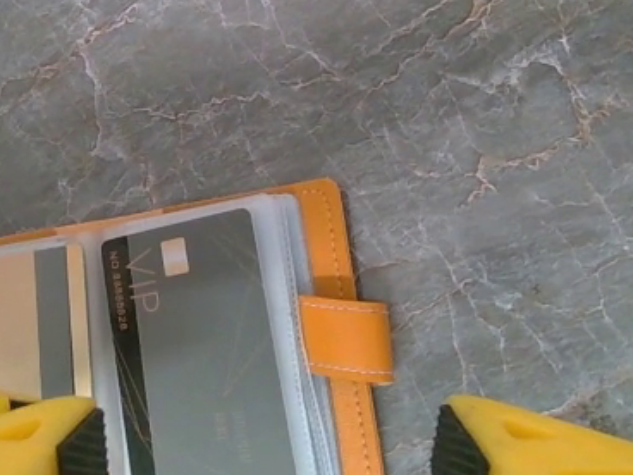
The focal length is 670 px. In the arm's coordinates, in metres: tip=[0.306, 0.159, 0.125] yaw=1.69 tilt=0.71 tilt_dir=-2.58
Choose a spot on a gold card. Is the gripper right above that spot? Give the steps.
Gold card: pixel (28, 324)
Where the gripper would land: (391, 361)
Gap right in the picture ≈ -0.121 m
Gap up in the picture ≈ 0.008 m
Picture right, in the arm's axes = (cos(yaw), sin(yaw)) = (cos(1.69), sin(1.69)) = (-0.119, 0.993)
Picture up, in the arm's axes = (-sin(yaw), cos(yaw)) = (-0.993, -0.119)
Move = gap right × picture right + gap up × picture up = -0.121 × (-0.119, 0.993) + 0.008 × (-0.993, -0.119) = (0.006, -0.121) m
Target = tip + move = (0.306, 0.159) + (0.006, -0.121) = (0.312, 0.038) m
Length of the move = √(0.006² + (-0.121)²) = 0.121 m
Lined up (within 0.02 m)? 0.121 ≥ 0.02, so no
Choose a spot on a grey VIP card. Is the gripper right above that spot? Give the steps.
Grey VIP card: pixel (210, 360)
Where the gripper would land: (391, 361)
Gap right in the picture ≈ -0.052 m
Gap up in the picture ≈ -0.001 m
Picture right, in the arm's axes = (cos(yaw), sin(yaw)) = (cos(1.69), sin(1.69)) = (-0.119, 0.993)
Picture up, in the arm's axes = (-sin(yaw), cos(yaw)) = (-0.993, -0.119)
Move = gap right × picture right + gap up × picture up = -0.052 × (-0.119, 0.993) + (-0.001) × (-0.993, -0.119) = (0.007, -0.052) m
Target = tip + move = (0.306, 0.159) + (0.007, -0.052) = (0.313, 0.107) m
Length of the move = √(0.007² + (-0.052)²) = 0.052 m
Lined up (within 0.02 m)? 0.052 ≥ 0.02, so no
